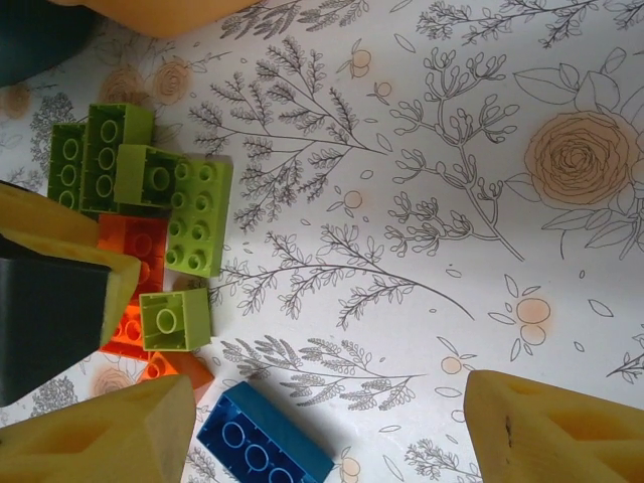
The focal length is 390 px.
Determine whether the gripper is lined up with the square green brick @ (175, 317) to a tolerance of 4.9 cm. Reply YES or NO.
NO

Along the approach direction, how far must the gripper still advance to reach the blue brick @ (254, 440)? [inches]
Only counting the approach direction, the blue brick @ (254, 440) is forward of the fingertip plane by 2.5 in.

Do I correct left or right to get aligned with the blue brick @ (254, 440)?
Aligning the TCP with the blue brick @ (254, 440) requires a shift to the left.

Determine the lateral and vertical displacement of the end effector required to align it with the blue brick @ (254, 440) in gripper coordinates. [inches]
Aligning the claw with the blue brick @ (254, 440) in the gripper's own frame takes 1.4 in to the left and 3.9 in down.

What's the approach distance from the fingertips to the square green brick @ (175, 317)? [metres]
The along-axis distance from the fingertips to the square green brick @ (175, 317) works out to 0.102 m.

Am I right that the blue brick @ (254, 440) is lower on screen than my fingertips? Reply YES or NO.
YES.

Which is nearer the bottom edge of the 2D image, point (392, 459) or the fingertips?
Point (392, 459) is closer to the bottom edge than the fingertips.

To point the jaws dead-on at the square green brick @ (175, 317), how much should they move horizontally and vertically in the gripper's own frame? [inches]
To line the gripper up with the square green brick @ (175, 317) in its own frame, it should move 3.1 in to the left and 2.1 in down.

